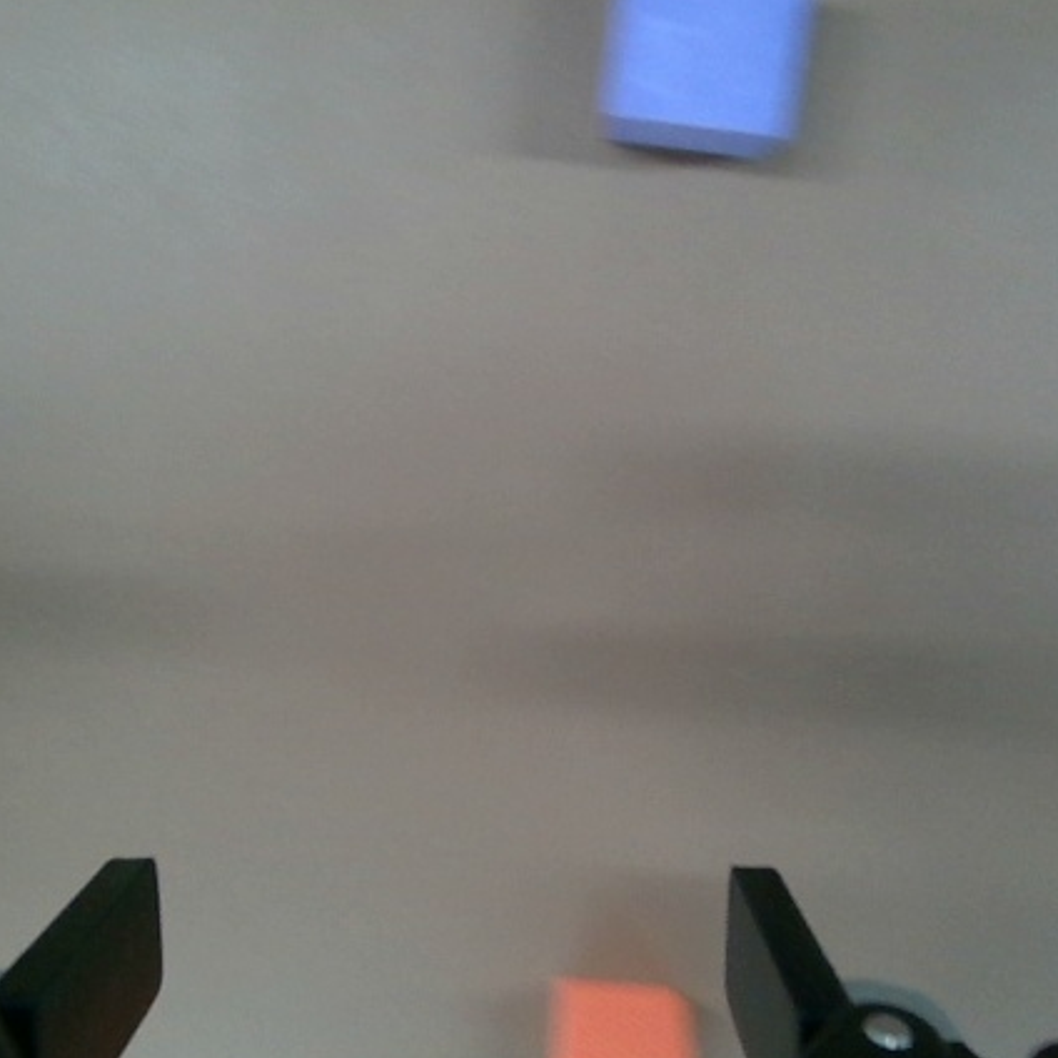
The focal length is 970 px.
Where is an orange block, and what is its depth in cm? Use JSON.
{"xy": [622, 1056], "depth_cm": 43.9}
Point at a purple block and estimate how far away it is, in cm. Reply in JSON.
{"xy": [709, 36], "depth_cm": 31.0}
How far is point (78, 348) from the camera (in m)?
0.412
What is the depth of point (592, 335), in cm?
39.6
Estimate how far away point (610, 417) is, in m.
0.405
